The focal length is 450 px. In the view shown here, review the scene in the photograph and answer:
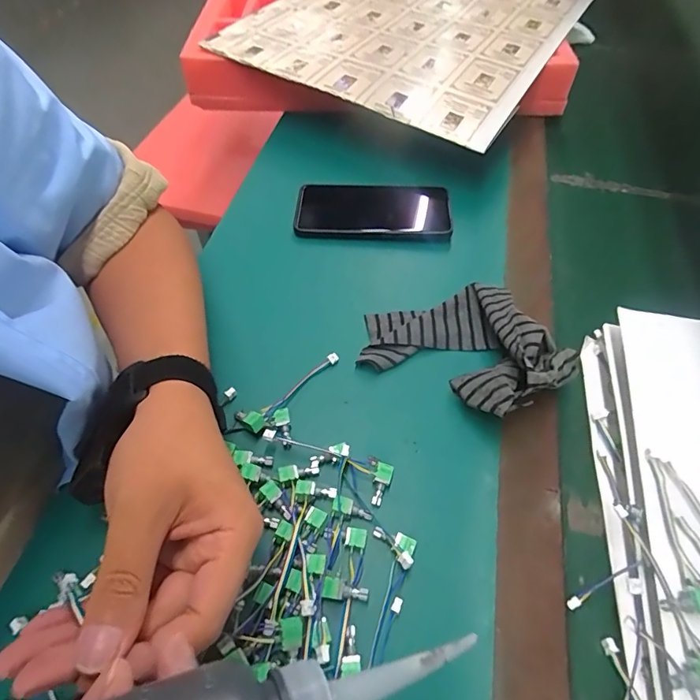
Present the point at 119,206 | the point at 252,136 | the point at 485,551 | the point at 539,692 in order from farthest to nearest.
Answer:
1. the point at 252,136
2. the point at 119,206
3. the point at 485,551
4. the point at 539,692

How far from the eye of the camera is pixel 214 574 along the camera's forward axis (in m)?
0.201

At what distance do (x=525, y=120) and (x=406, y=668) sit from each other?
2.162ft

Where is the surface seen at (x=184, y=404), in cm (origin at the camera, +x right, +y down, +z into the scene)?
(-9.5, 3.1, 25.6)

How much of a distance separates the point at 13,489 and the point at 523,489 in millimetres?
356

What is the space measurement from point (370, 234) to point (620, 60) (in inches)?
27.46

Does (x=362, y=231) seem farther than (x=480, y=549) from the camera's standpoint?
Yes

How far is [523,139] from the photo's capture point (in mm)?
604

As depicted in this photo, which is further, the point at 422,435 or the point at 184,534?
the point at 422,435

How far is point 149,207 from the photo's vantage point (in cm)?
37.1

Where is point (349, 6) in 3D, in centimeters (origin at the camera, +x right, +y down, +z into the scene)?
(-0.1, -50.9, 66.3)

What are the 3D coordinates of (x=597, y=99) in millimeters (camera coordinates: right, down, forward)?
(494, -501, 895)

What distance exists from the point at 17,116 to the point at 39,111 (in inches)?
0.87

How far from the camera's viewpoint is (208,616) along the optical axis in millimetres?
190

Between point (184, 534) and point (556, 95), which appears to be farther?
point (556, 95)

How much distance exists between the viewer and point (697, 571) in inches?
10.31

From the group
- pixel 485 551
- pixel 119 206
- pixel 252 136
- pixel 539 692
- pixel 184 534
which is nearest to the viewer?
pixel 184 534

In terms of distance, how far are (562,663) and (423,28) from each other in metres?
0.707

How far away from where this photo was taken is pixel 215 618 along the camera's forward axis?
0.189m

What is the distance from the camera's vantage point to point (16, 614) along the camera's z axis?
26.4 centimetres

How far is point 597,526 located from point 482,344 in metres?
0.160

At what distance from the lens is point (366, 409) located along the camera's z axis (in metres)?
0.356

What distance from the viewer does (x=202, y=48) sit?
55.8cm
